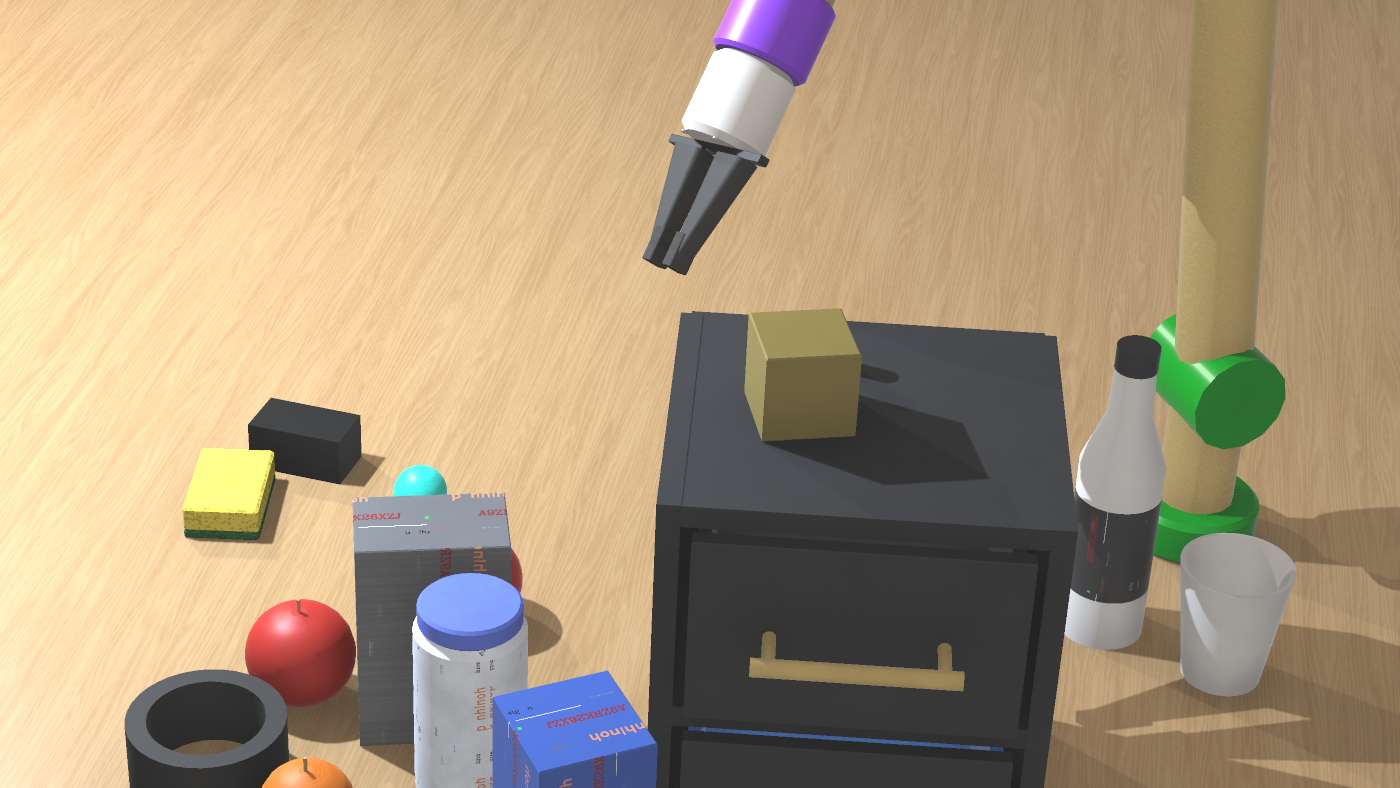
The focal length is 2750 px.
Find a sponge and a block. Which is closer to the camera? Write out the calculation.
Sponge: pixel (229, 494), depth ≈ 202.1 cm
Block: pixel (802, 374), depth ≈ 158.4 cm
Compare the depths: 158.4 < 202.1
Closer to the camera: block
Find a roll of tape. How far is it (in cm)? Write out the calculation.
Pixel: (204, 718)
Edge pixels: (125, 728), (287, 728)
Apparent size = 287 - 125 = 162 px
Physical size ≈ 10.2 cm
Depth = focal length * physical size / apparent size = 2750 * 10.2 / 162 = 173.1 cm
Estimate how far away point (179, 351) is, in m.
2.246
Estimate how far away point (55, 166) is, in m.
2.522
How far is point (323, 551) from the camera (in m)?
2.009
